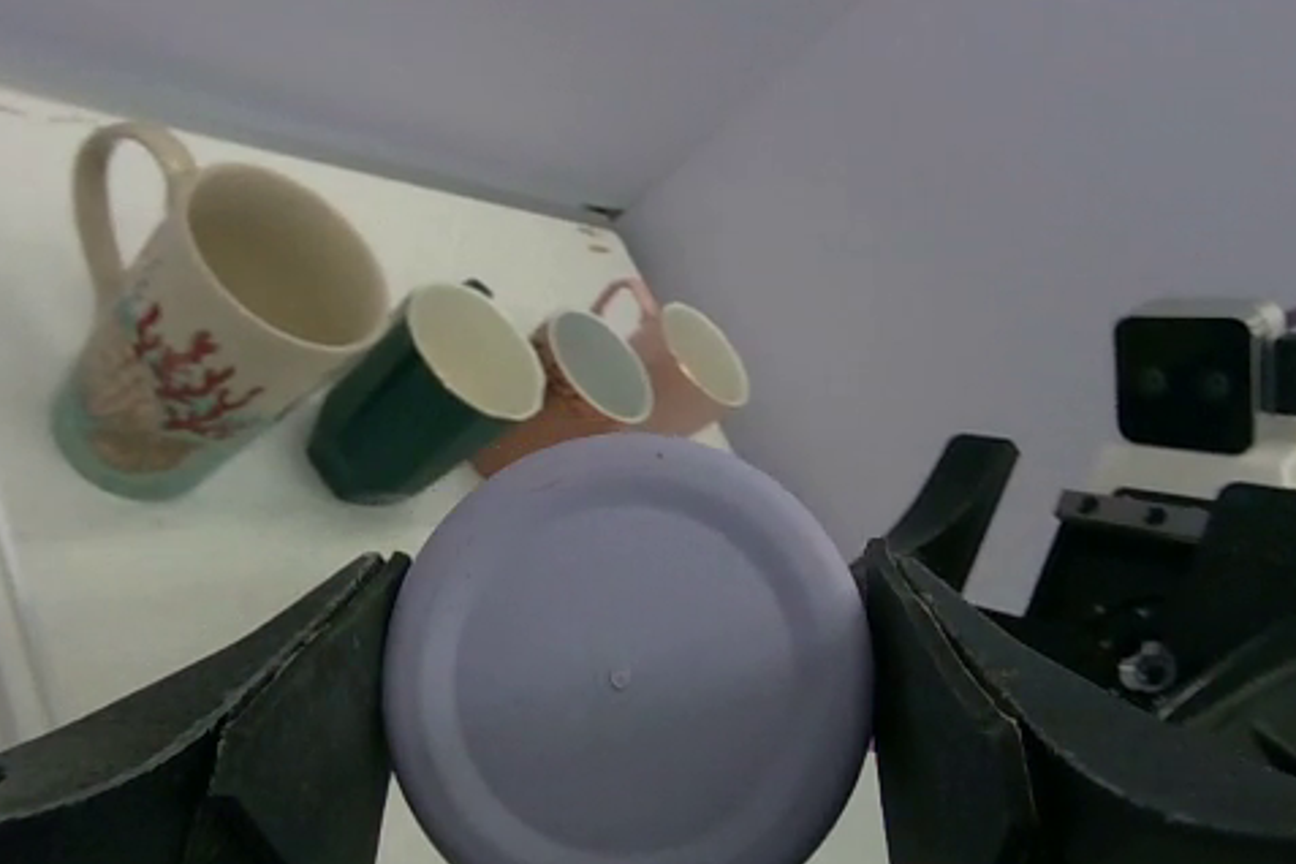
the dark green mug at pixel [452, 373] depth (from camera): 52.5 cm
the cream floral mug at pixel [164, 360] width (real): 11.4 cm
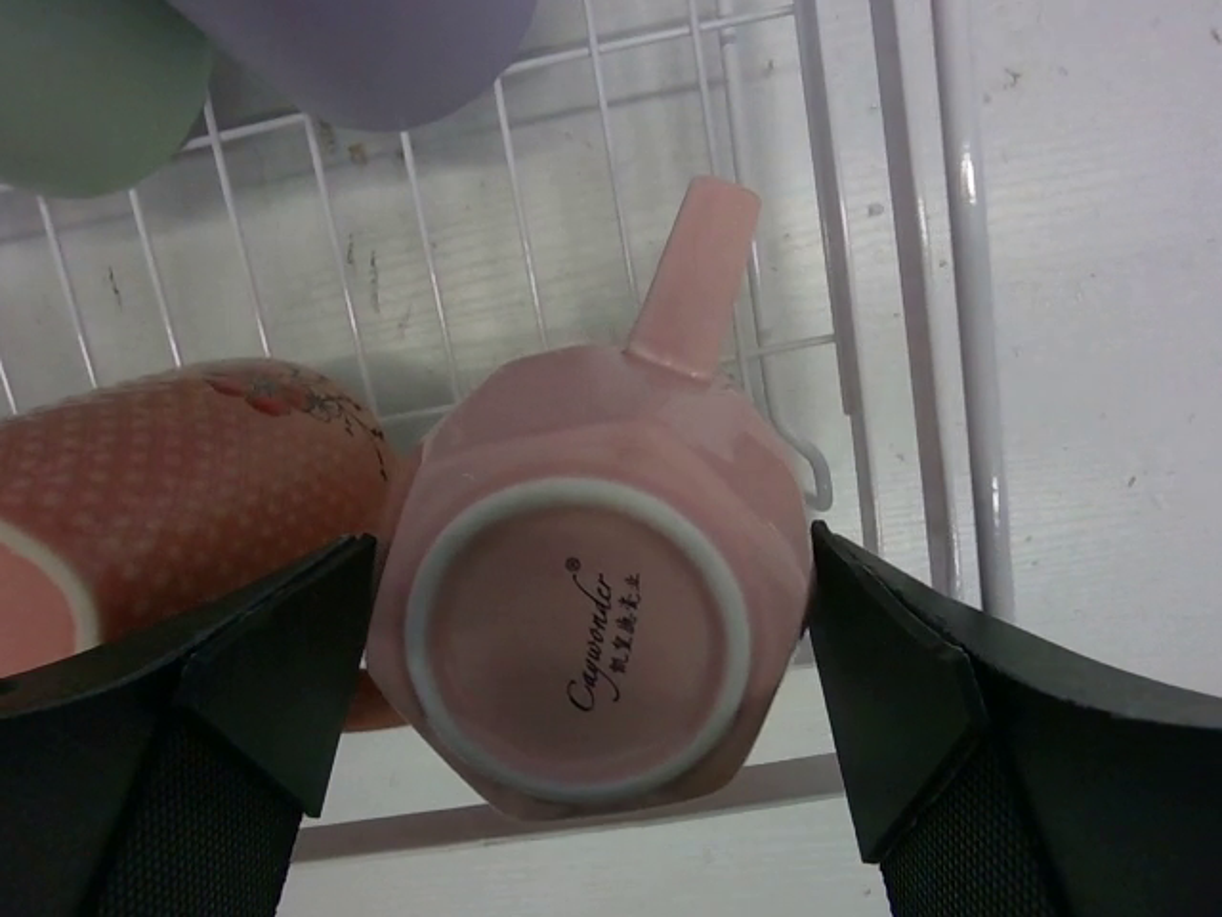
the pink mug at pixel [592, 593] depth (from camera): 10.1 cm
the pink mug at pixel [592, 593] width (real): 6.0 cm
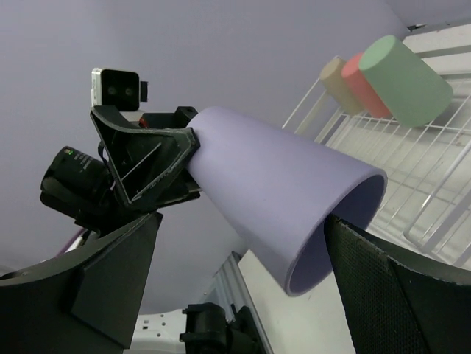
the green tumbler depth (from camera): 41.4 cm
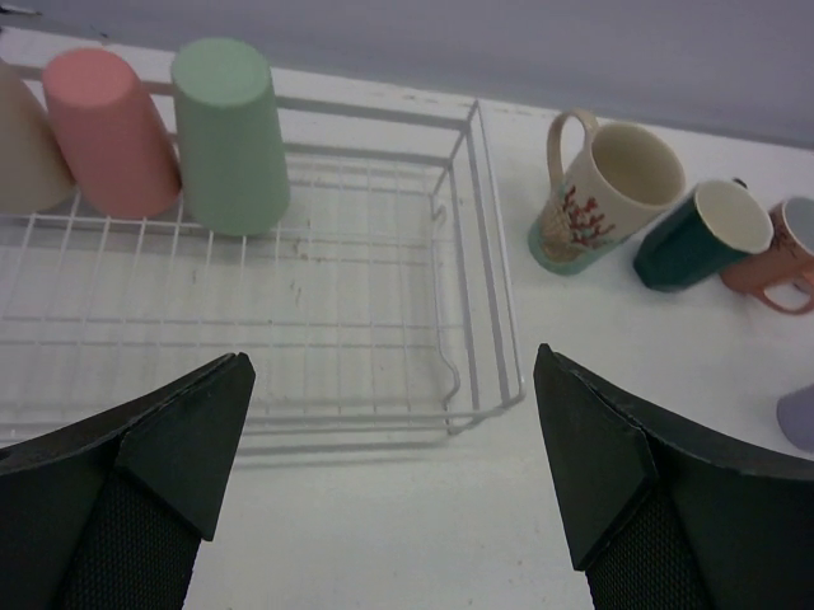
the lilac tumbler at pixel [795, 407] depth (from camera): 49.2 cm
